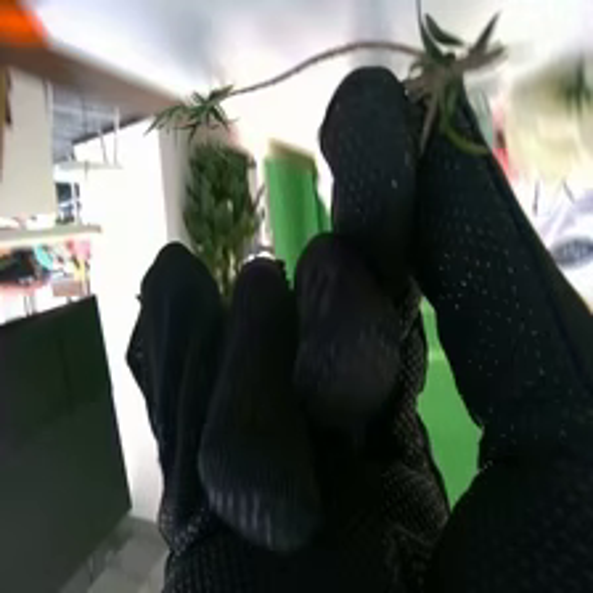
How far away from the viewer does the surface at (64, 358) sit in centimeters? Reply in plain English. Its depth is about 66.7 cm.
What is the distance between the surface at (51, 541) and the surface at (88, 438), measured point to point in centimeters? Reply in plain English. Roughly 12.8 cm.
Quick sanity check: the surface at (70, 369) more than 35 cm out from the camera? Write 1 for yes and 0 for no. 1
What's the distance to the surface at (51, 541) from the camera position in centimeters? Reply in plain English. Close to 61.4 cm.
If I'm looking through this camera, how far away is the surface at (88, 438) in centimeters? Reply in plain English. 69.5 cm from the camera.
